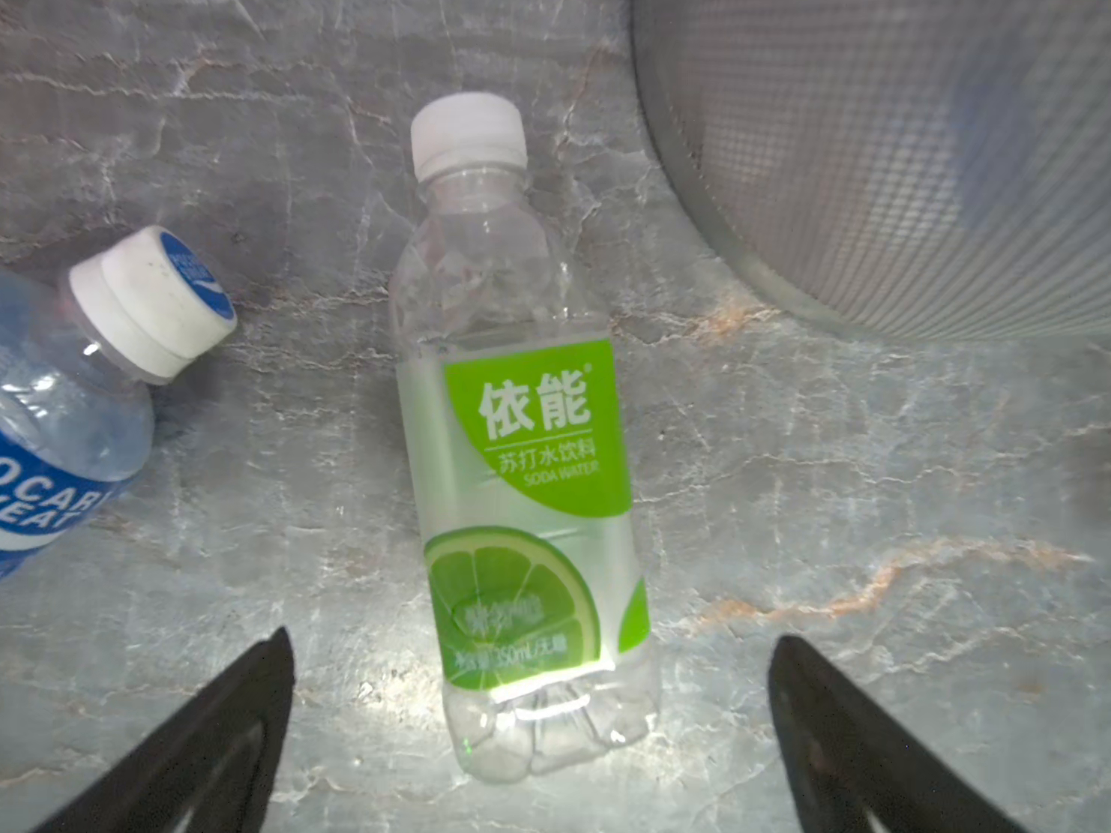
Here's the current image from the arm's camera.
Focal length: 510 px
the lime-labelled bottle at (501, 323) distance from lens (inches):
4.8
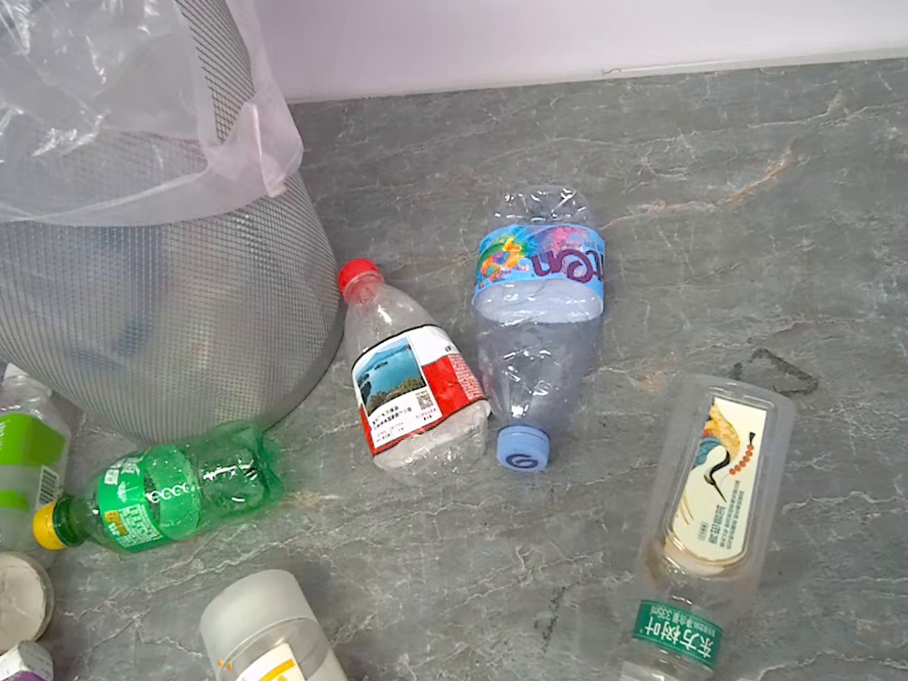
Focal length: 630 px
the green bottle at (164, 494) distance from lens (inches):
15.4
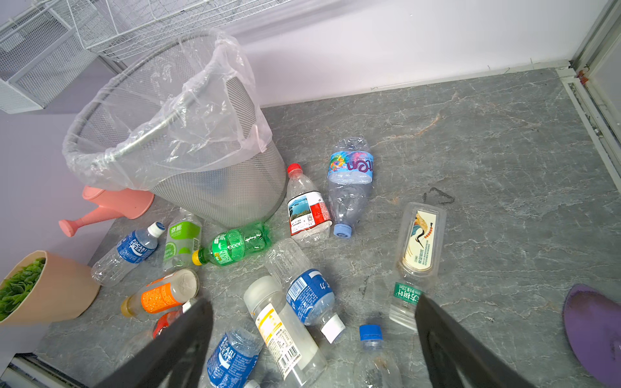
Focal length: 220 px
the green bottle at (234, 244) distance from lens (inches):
16.0
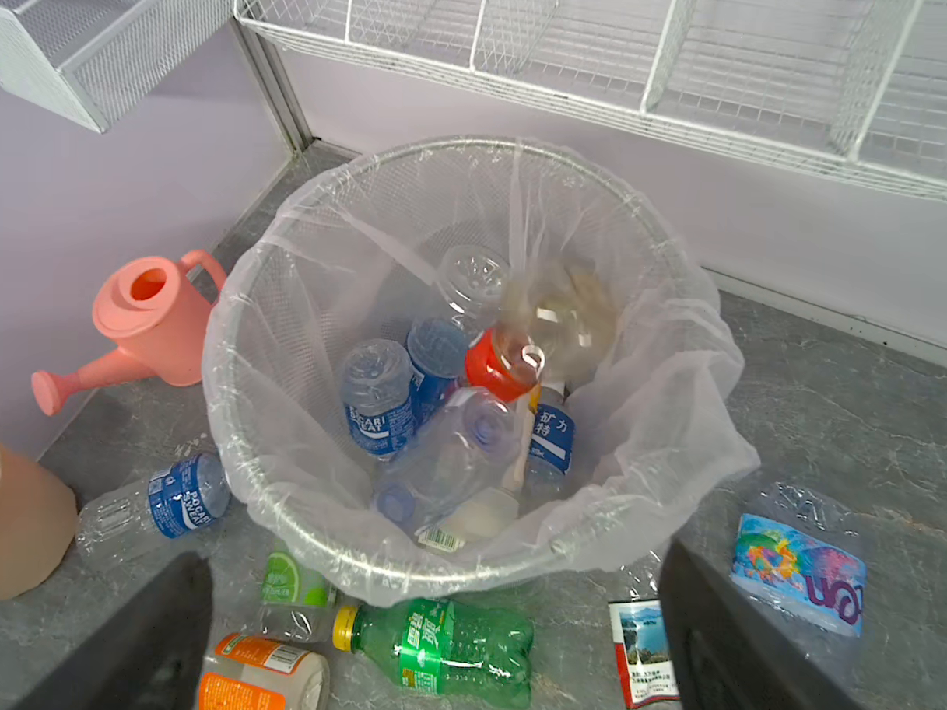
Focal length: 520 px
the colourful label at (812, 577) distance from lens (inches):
15.5
